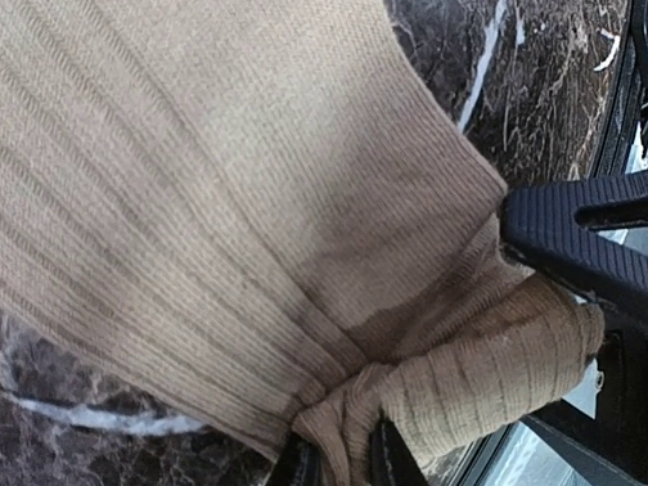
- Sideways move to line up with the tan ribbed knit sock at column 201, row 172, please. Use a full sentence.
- With respect to the gripper tips, the lateral displacement of the tan ribbed knit sock is 23 mm to the left.
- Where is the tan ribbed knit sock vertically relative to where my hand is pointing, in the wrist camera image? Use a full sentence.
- To line the gripper up with the tan ribbed knit sock in its own frame, it must move 66 mm up.
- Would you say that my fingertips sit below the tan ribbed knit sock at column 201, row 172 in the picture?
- Yes.
